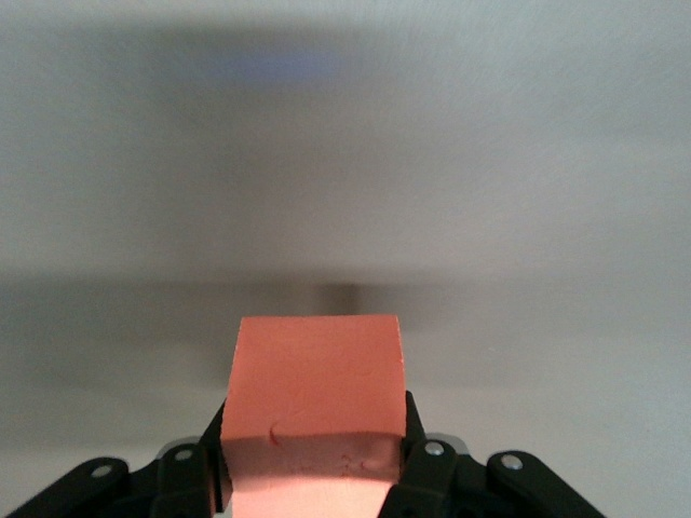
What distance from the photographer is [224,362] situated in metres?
0.210

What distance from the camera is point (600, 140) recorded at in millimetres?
160

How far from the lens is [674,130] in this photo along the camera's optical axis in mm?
159

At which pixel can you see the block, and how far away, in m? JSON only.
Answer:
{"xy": [315, 414], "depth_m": 0.122}

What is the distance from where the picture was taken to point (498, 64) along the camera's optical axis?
0.476 feet

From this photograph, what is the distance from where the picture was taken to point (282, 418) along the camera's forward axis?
121mm

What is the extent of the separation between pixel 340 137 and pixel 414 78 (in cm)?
3.3

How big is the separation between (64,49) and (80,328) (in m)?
0.123

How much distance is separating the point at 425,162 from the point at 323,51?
0.055 m

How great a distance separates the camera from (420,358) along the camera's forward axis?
0.700 ft

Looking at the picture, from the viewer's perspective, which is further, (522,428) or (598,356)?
(522,428)

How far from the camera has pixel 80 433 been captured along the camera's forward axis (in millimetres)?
234

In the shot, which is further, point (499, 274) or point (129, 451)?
point (129, 451)

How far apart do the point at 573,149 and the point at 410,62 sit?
0.073m

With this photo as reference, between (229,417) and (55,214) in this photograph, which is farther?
(55,214)

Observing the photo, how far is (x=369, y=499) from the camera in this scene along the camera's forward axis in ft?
0.421

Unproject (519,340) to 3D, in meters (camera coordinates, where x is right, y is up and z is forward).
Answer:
(0.086, -0.040, 0.209)

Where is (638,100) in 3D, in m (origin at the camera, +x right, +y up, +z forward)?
(0.107, 0.059, 0.153)
